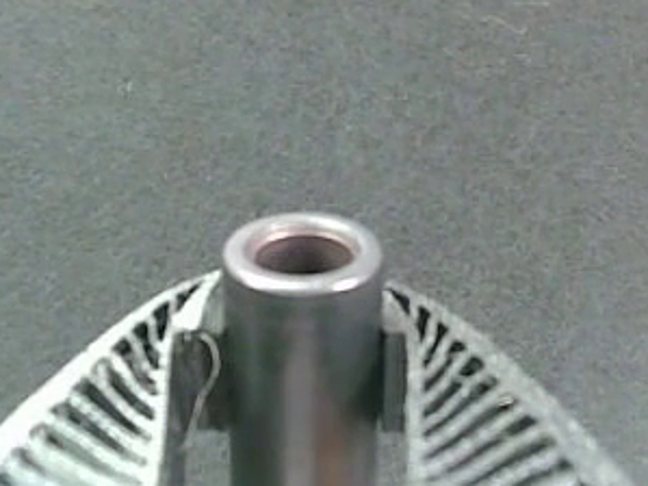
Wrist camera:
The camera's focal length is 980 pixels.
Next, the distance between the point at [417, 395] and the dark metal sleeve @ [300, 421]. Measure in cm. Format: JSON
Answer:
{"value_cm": 1.9}
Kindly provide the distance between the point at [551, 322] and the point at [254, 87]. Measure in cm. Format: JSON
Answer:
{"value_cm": 9.9}
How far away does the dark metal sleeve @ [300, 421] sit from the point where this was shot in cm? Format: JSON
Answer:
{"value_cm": 12.2}
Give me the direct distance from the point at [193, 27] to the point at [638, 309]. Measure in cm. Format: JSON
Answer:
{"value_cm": 14.1}
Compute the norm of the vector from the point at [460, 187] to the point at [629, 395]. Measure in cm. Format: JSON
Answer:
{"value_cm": 6.6}
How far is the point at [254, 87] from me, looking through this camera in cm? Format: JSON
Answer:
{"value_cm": 26.7}
